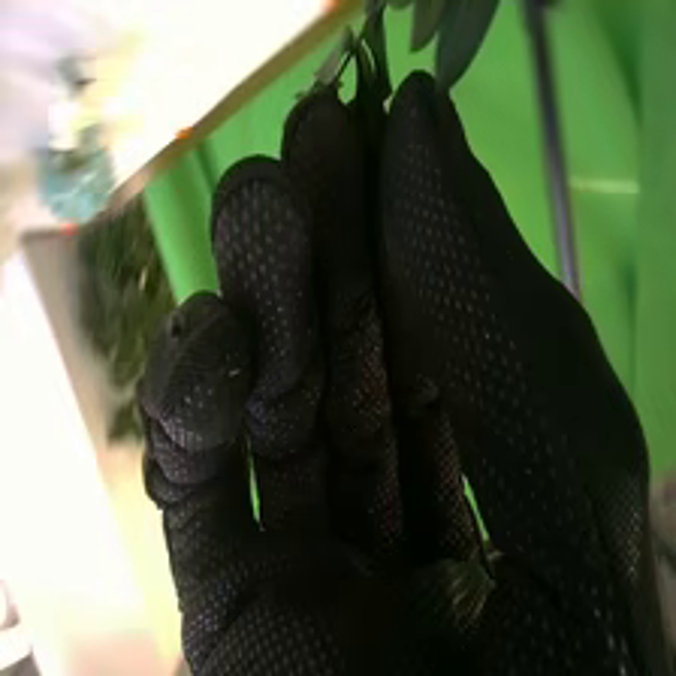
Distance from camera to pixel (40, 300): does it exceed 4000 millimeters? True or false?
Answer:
False.
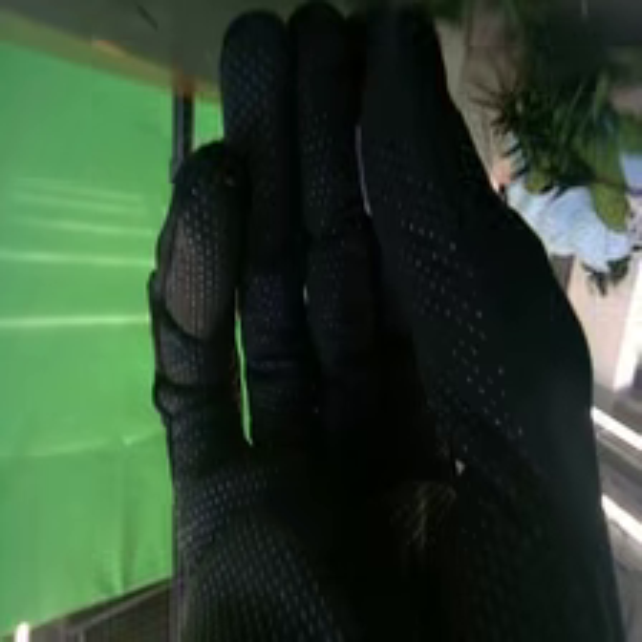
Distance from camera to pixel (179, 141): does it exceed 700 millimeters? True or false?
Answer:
False.
